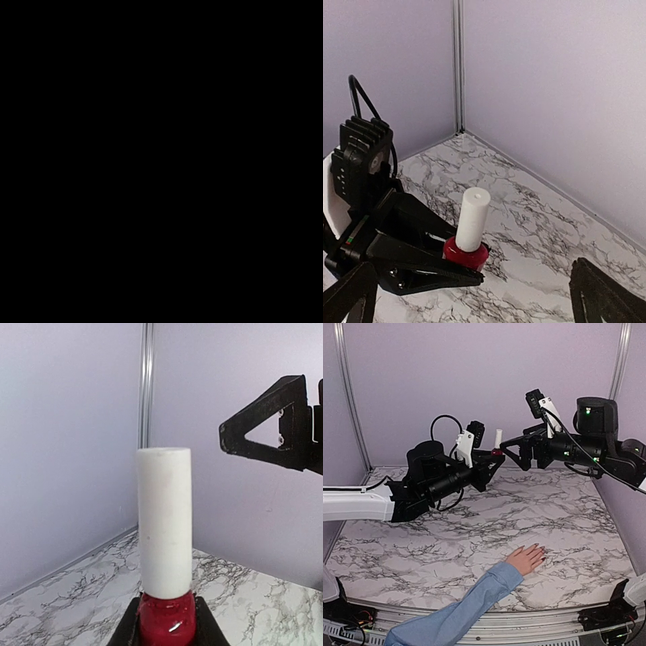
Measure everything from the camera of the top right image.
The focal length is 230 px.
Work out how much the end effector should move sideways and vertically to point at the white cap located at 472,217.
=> That's 0.0 centimetres to the left and 0.5 centimetres up.
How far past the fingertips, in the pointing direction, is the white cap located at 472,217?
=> 3.6 centimetres or so.
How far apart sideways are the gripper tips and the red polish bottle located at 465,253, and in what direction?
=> For the red polish bottle located at 465,253: 0.5 centimetres to the left.
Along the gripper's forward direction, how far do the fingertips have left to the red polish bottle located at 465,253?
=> Looks like 3.9 centimetres.
